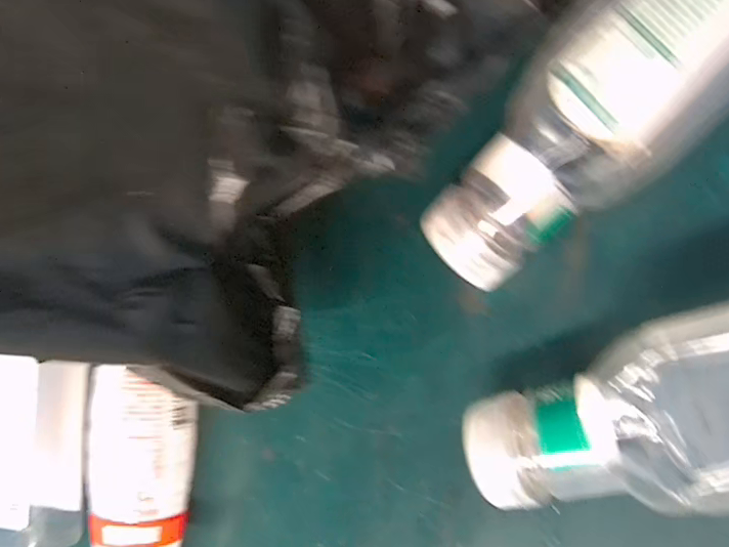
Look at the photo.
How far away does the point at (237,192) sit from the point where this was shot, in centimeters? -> approximately 23.2 centimeters
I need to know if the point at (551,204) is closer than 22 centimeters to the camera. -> nope
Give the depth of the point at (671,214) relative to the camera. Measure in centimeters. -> approximately 29.5 centimeters
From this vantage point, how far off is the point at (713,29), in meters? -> approximately 0.240 meters
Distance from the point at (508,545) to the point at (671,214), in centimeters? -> approximately 14.8 centimeters
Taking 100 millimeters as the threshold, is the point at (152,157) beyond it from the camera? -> yep
